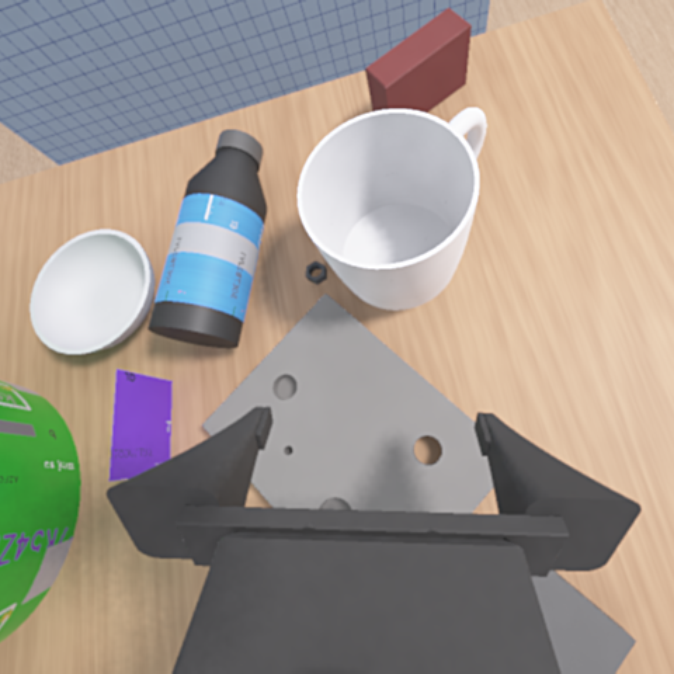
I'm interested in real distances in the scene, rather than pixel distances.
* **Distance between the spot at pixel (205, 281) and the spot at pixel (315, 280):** 67 millimeters
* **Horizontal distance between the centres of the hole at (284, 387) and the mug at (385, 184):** 112 millimeters
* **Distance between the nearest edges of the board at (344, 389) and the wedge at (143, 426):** 28 millimeters
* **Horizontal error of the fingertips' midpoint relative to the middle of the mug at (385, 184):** 109 millimeters
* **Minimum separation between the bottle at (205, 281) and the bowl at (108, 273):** 16 millimeters
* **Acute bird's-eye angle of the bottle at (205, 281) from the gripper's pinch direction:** 84 degrees
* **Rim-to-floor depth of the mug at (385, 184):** 72 millimeters
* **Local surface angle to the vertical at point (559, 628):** 90 degrees
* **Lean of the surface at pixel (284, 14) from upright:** 0 degrees
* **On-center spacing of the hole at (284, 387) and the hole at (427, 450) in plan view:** 91 millimeters
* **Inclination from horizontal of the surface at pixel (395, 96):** 90 degrees
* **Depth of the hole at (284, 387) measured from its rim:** 8 millimeters
